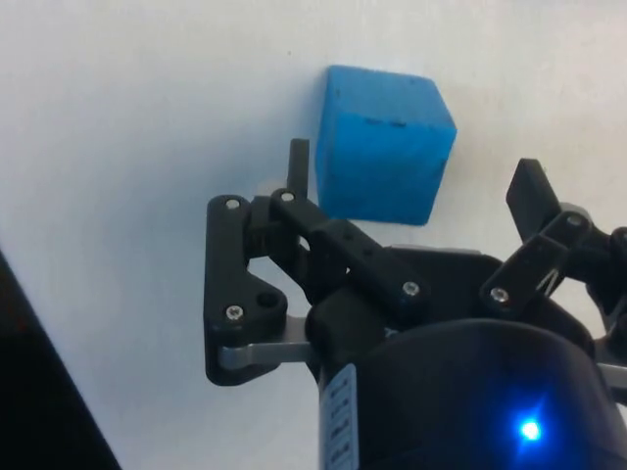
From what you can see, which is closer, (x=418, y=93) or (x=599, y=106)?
(x=418, y=93)

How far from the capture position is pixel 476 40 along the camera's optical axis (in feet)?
0.86

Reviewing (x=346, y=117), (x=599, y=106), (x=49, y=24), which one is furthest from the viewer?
(x=599, y=106)

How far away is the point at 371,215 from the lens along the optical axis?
0.26 meters

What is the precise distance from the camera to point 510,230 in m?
0.33

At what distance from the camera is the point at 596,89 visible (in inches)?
10.99

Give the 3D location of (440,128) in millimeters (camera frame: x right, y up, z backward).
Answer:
(49, 46, -233)

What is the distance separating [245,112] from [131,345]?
0.17 meters

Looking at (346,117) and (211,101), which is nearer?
(346,117)

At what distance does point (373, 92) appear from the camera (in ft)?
0.81

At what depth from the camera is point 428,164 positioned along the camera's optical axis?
242 mm

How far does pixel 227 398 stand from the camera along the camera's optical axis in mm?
403

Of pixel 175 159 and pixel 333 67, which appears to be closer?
pixel 333 67

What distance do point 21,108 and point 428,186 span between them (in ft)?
0.61

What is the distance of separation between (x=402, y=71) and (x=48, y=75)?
6.15 inches

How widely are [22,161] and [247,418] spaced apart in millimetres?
227

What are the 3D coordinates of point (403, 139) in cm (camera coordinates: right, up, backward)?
(3.4, 4.2, -23.4)

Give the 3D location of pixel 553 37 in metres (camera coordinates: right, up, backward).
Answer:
(0.104, 0.091, -0.263)

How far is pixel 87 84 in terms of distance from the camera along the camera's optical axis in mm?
267

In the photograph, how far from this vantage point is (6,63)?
25.9cm

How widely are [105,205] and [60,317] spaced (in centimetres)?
8.9

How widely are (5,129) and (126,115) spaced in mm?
57

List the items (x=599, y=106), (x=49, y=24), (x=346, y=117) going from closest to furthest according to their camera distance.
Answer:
(x=346, y=117) → (x=49, y=24) → (x=599, y=106)
